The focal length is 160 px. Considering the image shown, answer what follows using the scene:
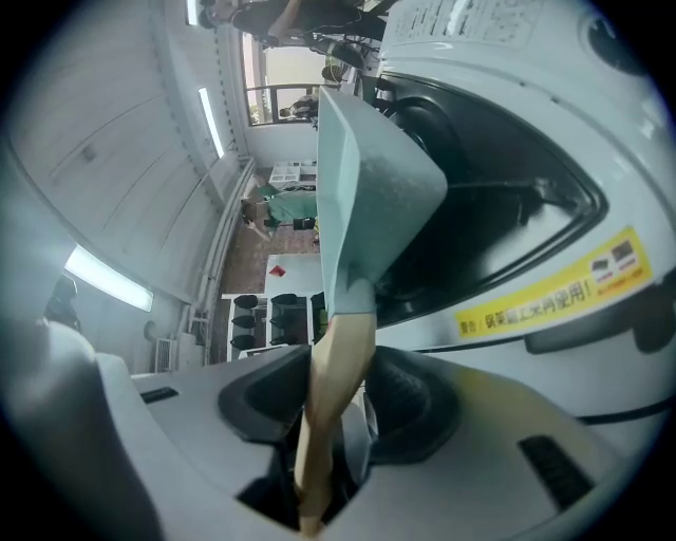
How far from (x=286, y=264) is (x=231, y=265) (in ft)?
4.23

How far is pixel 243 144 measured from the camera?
2.87m

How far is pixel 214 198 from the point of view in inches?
91.91

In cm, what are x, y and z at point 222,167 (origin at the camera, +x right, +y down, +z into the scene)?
(-241.0, -207.9, 251.5)

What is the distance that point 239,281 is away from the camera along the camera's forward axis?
7.467 ft

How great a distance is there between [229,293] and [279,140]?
3.47 m

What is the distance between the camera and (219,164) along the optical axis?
239.0 cm

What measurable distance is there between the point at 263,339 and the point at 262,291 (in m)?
0.75

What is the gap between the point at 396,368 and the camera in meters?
0.07

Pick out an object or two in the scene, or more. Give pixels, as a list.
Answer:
- yellow label (554, 292)
- stove (496, 74)

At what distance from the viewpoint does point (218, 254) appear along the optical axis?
7.024ft

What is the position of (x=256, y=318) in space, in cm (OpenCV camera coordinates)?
(-110.4, 65.4, 191.8)

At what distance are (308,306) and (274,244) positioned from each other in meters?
1.54

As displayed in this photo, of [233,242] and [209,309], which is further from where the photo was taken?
[233,242]

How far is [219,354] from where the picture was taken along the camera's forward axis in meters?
1.73

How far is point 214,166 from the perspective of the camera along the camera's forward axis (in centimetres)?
226.1

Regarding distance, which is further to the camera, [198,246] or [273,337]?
[198,246]
